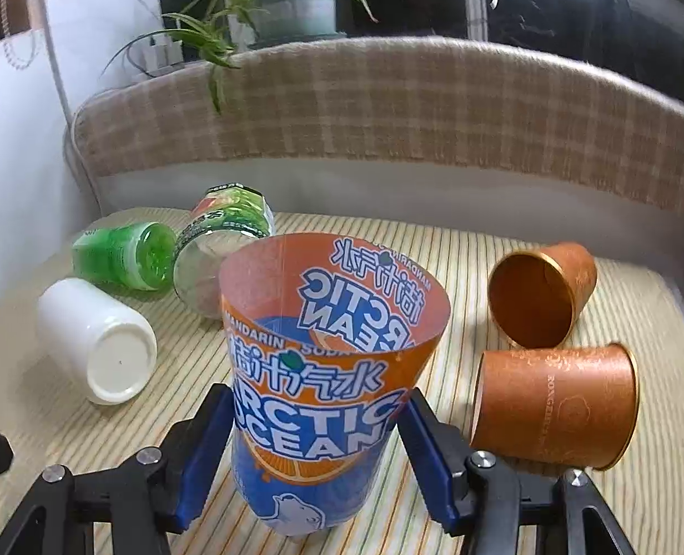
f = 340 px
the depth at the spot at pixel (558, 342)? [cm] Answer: 19.4
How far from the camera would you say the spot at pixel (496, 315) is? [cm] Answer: 23.7
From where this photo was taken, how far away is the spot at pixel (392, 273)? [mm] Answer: 114
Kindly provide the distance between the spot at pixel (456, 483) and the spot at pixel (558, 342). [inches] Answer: 6.8
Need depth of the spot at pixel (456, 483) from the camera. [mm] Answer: 69
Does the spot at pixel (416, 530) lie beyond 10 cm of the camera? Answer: yes
